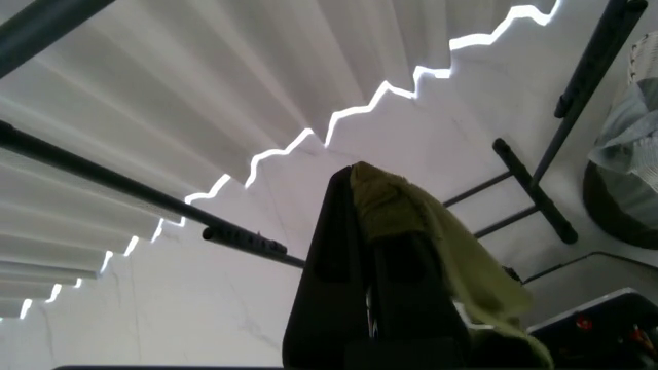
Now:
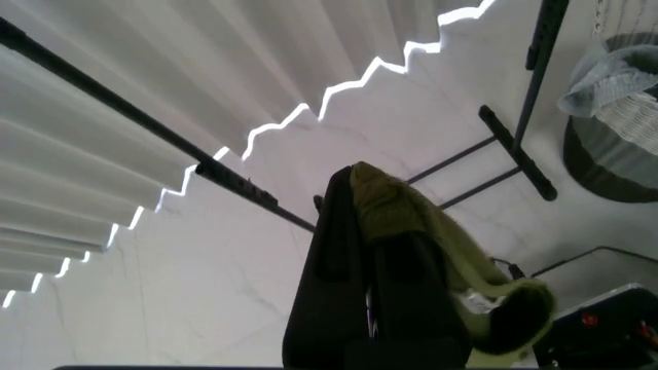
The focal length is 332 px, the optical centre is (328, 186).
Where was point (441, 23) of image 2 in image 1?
[452, 48]
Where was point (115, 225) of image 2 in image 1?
[109, 252]
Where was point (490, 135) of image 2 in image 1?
[506, 170]
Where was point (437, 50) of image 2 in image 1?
[447, 76]
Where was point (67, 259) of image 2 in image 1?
[58, 285]
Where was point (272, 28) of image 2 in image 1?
[279, 56]
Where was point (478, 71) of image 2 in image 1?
[492, 100]
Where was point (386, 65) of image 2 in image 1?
[394, 90]
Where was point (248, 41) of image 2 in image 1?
[252, 69]
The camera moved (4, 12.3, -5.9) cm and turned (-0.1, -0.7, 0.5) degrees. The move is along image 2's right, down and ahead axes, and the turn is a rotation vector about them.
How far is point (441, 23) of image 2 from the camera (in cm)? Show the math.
Match in image 1: (452, 48)
Lens distortion: small
Without the rotation = (452, 48) rotated by (0.1, 0.7, -0.5) degrees = (456, 46)
Parallax in y = 46 - 23 = 23 px
Pixels from centre = 46 - 186 = -140 px
Depth = (focal length · move down - pixels from centre · move ahead) / parallax = (332 · 12.3 - (-140) · (-5.9)) / 23 = (4083.6 - 826) / 23 = 3257.6 / 23 = 141.6 cm
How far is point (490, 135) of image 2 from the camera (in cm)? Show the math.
Match in image 1: (506, 170)
Lens distortion: small
Without the rotation = (506, 170) rotated by (0.1, 0.7, -0.5) degrees = (511, 168)
Parallax in y = 168 - 135 = 33 px
Pixels from centre = 168 - 186 = -18 px
Depth = (focal length · move down - pixels from centre · move ahead) / parallax = (332 · 12.3 - (-18) · (-5.9)) / 33 = (4083.6 - 106.2) / 33 = 3977.4 / 33 = 120.5 cm
